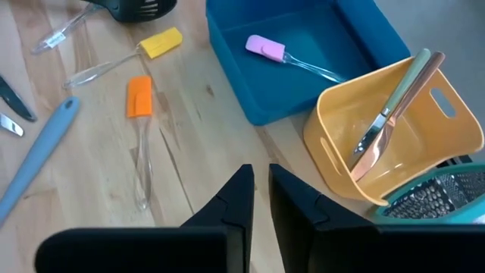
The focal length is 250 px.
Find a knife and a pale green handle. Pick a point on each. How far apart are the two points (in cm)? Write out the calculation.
Knife: pixel (12, 103), depth ~ 30.2 cm
Pale green handle: pixel (423, 56), depth ~ 32.1 cm
Offset in the image plane ~ 52.7 cm
Depth offset = 32.1 - 30.2 = 1.9 cm
Distance = sqrt(offset in the image plane**2 + depth offset**2) = sqrt(52.7**2 + 1.9**2) = 52.7 cm
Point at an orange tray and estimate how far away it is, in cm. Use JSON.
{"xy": [433, 136], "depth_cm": 35.7}
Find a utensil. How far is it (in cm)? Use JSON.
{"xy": [56, 127], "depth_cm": 29.4}
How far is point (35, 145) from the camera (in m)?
0.286
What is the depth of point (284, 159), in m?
0.339
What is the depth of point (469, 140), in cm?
31.4
